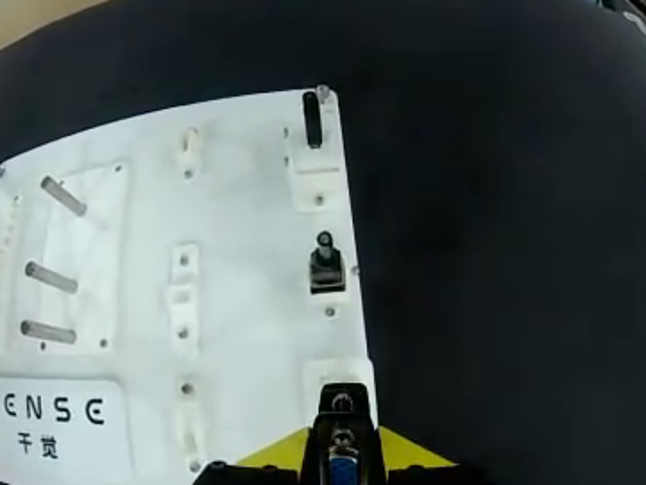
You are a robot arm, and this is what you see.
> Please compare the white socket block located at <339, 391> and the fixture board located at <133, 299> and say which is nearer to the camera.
the white socket block
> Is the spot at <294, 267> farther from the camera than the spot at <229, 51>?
no
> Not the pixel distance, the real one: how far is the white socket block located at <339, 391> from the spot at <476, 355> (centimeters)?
11.0 cm
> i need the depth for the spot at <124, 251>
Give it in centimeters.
20.6 cm
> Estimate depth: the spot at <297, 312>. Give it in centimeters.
19.2 cm
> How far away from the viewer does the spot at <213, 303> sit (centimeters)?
19.5 cm
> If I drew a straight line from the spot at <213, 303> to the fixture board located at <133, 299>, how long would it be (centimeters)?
5.1 cm
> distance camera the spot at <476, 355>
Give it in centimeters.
18.9 cm
